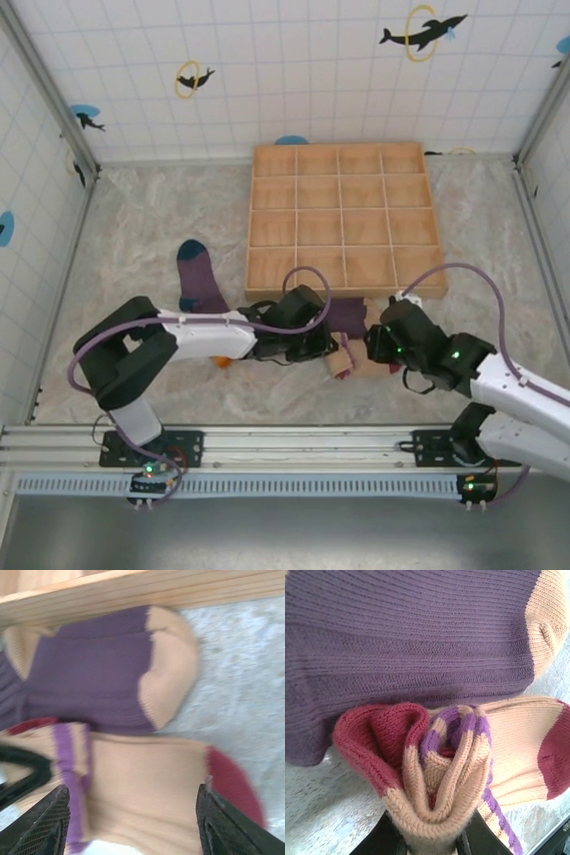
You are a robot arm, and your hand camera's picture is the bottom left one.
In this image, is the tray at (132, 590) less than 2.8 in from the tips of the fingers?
No.
